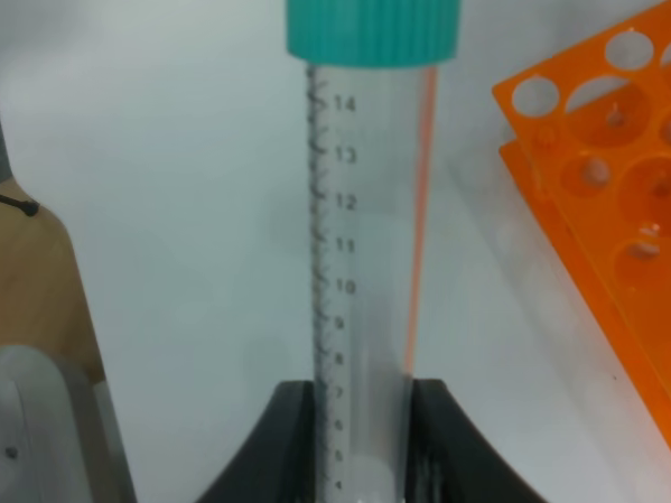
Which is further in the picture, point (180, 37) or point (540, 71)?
point (180, 37)

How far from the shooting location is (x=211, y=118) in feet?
1.09

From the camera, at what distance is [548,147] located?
0.22 m

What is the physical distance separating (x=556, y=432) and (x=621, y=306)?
0.07m

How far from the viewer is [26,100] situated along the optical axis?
1.196 feet

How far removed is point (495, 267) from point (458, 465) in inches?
7.56

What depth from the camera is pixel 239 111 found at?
328mm

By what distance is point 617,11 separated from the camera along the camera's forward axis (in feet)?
0.93

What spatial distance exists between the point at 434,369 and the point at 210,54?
0.19m

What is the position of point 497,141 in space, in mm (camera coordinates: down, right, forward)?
(-46, 68, 284)

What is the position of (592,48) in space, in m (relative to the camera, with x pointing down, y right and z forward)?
(-0.068, 0.086, 0.230)

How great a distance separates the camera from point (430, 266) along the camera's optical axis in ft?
0.92

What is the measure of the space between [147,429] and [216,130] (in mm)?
143

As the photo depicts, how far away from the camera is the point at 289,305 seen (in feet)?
0.98

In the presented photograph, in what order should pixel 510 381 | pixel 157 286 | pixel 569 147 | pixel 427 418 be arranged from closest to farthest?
pixel 427 418, pixel 569 147, pixel 510 381, pixel 157 286

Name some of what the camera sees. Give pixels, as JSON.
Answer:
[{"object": "tube", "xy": [365, 266]}]

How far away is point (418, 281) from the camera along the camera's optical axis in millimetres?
279
